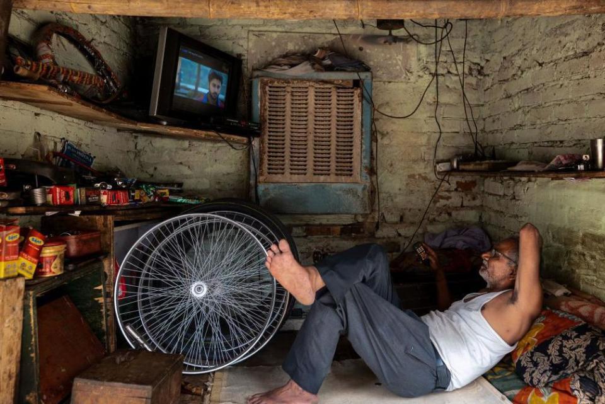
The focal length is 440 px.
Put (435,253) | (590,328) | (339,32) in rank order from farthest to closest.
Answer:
(339,32) > (435,253) > (590,328)

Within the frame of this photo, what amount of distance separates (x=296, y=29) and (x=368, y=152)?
3.79 ft

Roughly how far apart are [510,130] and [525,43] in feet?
2.04

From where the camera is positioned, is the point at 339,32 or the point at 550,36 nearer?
the point at 550,36

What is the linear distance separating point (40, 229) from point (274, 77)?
197 centimetres

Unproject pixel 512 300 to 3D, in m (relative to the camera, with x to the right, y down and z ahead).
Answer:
(1.05, 0.50, 2.19)

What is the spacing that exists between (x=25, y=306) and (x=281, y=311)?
1.36 meters

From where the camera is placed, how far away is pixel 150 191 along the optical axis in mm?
2918

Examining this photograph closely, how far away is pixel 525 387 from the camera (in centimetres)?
212

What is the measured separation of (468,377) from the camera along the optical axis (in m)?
2.22

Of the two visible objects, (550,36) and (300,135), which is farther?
(300,135)

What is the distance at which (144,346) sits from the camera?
2.49m

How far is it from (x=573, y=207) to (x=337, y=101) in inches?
71.0

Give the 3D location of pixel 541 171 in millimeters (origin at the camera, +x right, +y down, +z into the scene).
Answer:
(1365, -177, 2502)

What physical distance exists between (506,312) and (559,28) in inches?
73.2

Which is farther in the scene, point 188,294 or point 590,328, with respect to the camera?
point 188,294

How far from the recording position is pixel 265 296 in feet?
8.78

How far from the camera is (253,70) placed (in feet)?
11.4

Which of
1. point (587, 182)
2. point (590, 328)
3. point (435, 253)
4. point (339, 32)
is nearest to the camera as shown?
point (590, 328)

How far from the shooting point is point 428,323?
2346 mm

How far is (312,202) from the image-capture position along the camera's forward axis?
346 cm

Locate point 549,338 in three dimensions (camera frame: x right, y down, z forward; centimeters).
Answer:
(119, 66, 211)

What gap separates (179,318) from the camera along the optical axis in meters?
2.87
